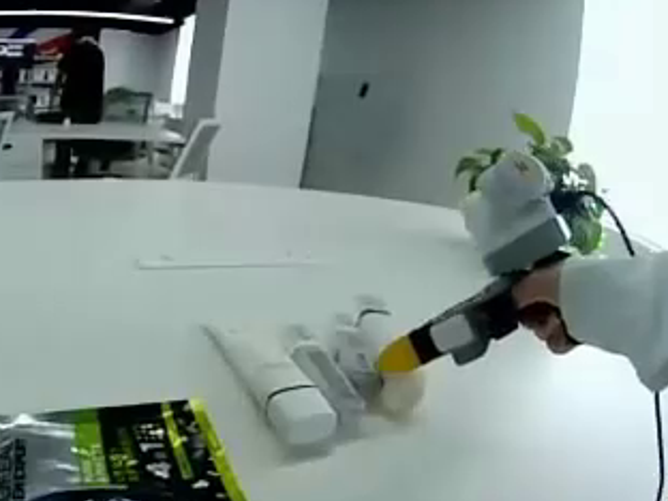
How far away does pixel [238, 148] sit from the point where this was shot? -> about 309.8 cm
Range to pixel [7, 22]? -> about 405.1 cm
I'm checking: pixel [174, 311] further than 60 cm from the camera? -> no
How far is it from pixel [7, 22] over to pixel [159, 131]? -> about 364.5 cm
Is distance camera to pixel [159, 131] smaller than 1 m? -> no
